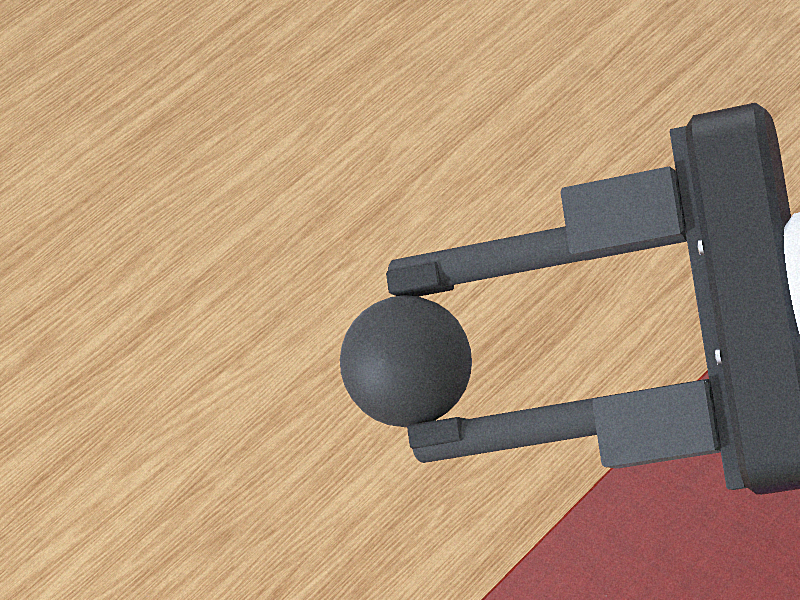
Which one is closer up, the spot at pixel column 3, row 16 or the spot at pixel column 449, row 351? Answer: Should be the spot at pixel column 449, row 351.
Depth estimate for the ball seen at column 405, row 361, please. Answer: Looks like 2.2 ft.
Less than 10 ft from the camera: is that where the spot at pixel column 689, row 321 is? Answer: yes
From this vantage point, how far off is the spot at pixel column 743, row 183? Answer: It's about 2.1 ft away.
Estimate depth: the spot at pixel column 753, row 468. Answer: 2.1 ft.
Given 10 ft, is the spot at pixel column 363, row 553 nearer the camera than that? Answer: yes
